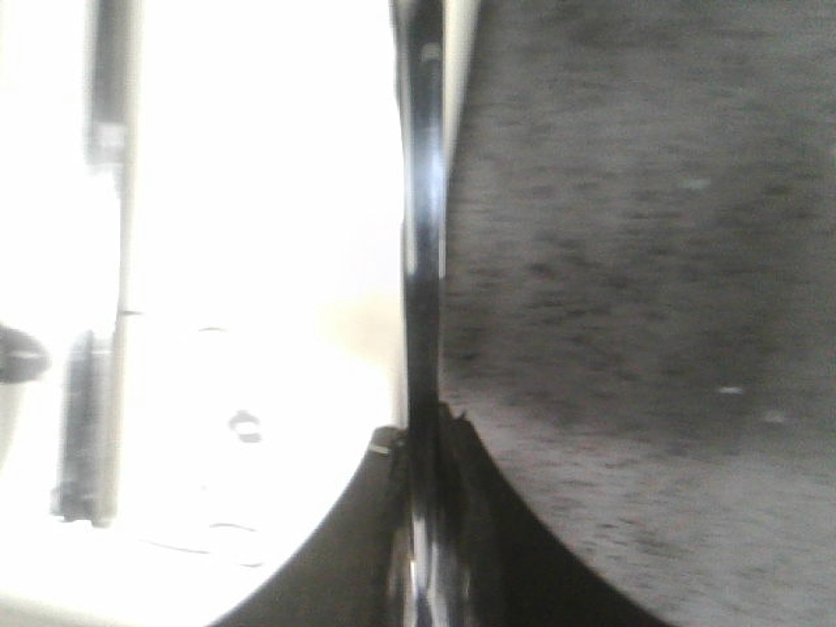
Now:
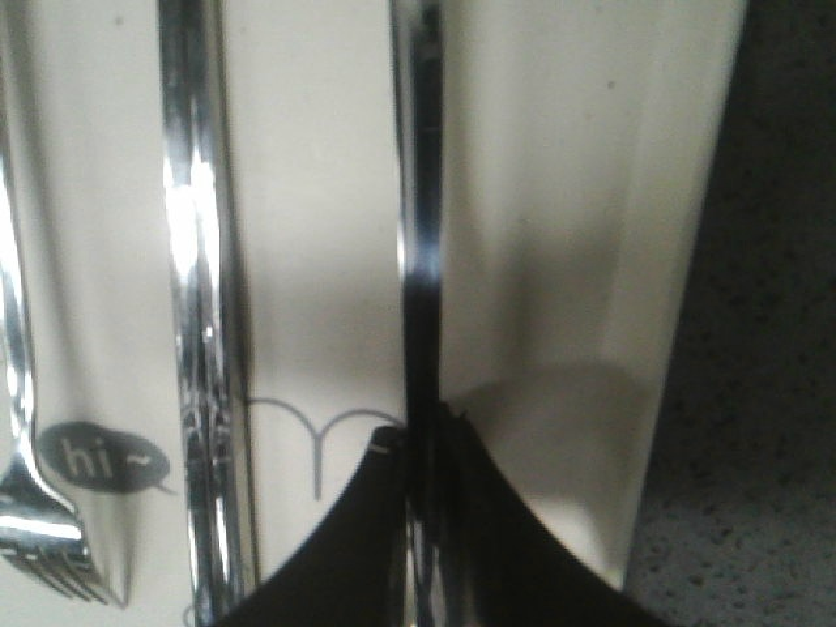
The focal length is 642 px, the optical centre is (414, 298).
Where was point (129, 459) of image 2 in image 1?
[12, 353]
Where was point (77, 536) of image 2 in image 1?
out of view
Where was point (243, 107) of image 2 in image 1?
[153, 91]
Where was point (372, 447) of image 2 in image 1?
on the gripper
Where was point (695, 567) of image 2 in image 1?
hidden
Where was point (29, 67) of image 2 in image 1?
out of view
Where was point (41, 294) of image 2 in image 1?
out of view
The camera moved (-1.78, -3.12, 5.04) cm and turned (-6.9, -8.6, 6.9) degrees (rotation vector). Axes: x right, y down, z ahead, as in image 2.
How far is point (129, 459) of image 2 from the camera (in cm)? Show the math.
Same point in image 1: (12, 353)
Lens distortion: small
Corrected for the turn = (12, 353) rotated by (6.9, 8.6, -6.9) degrees = (142, 313)
Shift in y = 313 − 459 = -146 px
Pixels from centre = 313 − 298 = 15 px
Depth = (focal length × move down − pixels from centre × move ahead) ÷ shift = (642 × (-3.12) − 15 × 5.04) ÷ (-146) = (-2003.04 − 75.6) ÷ (-146) = -2078.64 ÷ (-146) = 14.2 cm
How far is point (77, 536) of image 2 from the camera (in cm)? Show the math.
Same point in image 1: out of view, so can't triangulate
Depth ≈ 14.5 cm
